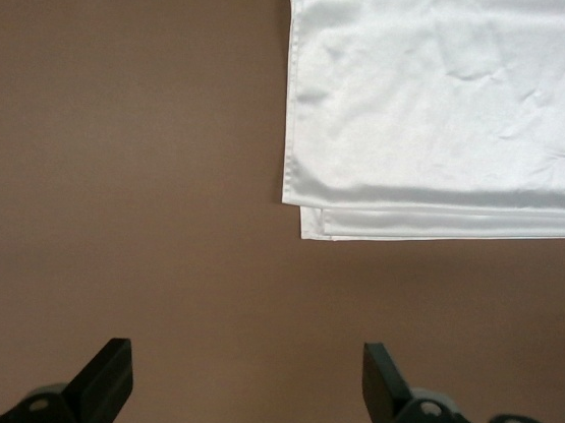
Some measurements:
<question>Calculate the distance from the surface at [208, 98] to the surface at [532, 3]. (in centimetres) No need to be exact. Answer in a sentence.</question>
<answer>The actual distance between the surface at [208, 98] and the surface at [532, 3] is close to 47 cm.</answer>
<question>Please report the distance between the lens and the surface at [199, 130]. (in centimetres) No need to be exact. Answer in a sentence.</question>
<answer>From the viewpoint of this photo, the surface at [199, 130] is 57 cm away.</answer>
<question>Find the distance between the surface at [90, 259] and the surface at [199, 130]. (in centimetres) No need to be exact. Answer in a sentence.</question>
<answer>The vector from the surface at [90, 259] to the surface at [199, 130] has a length of 26 cm.</answer>
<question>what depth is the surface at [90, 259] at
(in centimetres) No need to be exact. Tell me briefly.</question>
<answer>The surface at [90, 259] sits 59 cm from the camera.</answer>
